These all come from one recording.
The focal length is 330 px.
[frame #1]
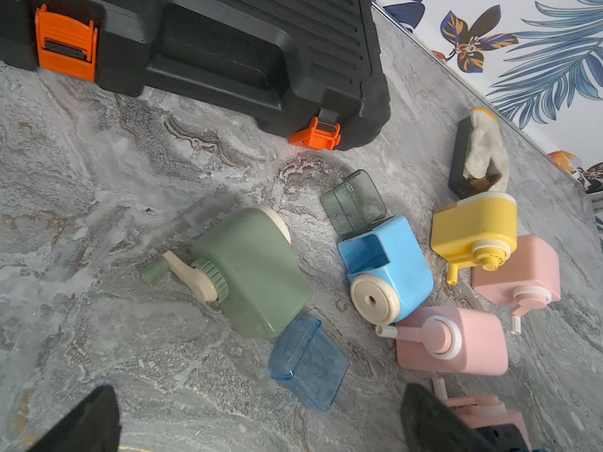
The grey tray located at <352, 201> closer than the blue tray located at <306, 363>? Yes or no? No.
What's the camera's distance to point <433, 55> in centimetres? Around 65.1 centimetres.
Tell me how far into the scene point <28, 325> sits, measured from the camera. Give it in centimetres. Around 18.9 centimetres.
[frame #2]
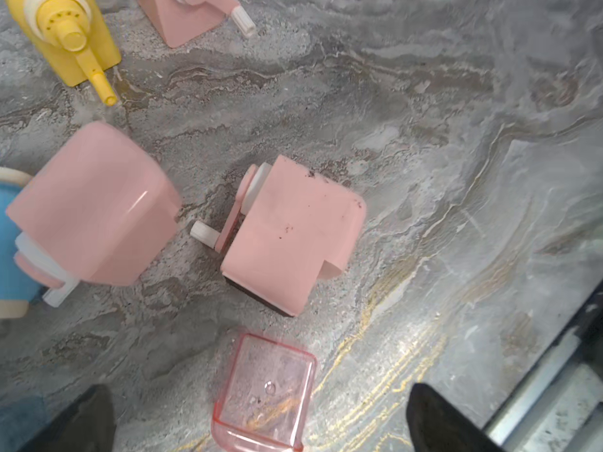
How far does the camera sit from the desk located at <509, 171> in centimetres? Around 28.4 centimetres.
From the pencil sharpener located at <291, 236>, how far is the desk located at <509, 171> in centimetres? Around 20.5 centimetres.
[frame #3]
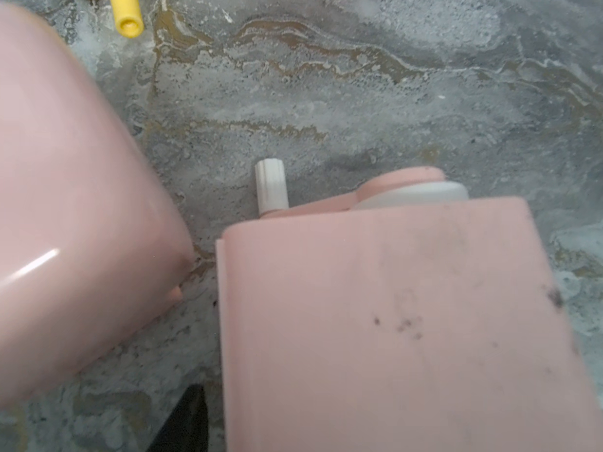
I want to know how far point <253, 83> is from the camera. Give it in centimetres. Around 13.9 centimetres.
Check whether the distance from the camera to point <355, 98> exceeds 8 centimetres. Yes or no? Yes.
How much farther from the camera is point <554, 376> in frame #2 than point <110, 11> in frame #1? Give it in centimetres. 5.6 centimetres.
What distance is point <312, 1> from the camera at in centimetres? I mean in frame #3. Around 15.3 centimetres.
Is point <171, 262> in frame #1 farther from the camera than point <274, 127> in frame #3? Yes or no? Yes.
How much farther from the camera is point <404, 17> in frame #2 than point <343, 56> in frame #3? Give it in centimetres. 15.0 centimetres.
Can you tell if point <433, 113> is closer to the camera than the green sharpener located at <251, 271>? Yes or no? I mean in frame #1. No.
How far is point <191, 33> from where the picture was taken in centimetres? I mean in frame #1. Around 25.7 centimetres.
